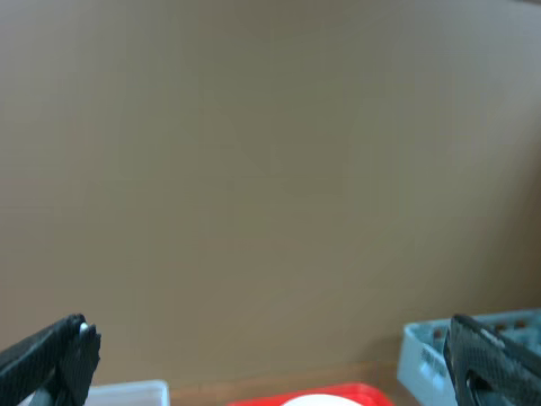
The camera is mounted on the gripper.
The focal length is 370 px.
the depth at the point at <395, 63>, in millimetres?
around 652 millimetres
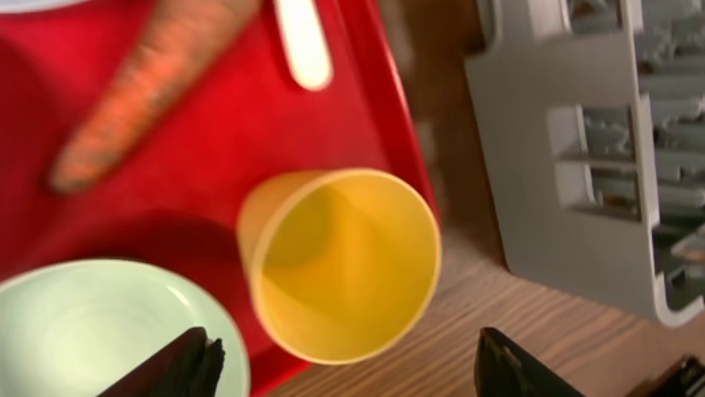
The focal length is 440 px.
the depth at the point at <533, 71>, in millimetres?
around 238 millimetres
